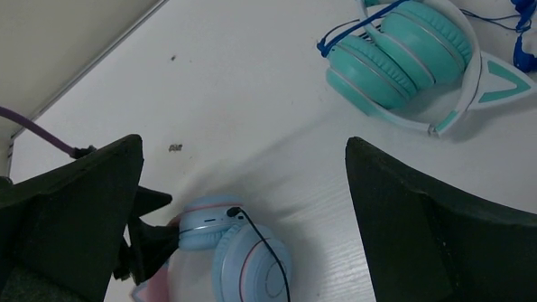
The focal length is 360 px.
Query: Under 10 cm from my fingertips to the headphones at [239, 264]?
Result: No.
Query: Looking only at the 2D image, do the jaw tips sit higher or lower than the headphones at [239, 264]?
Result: Higher.
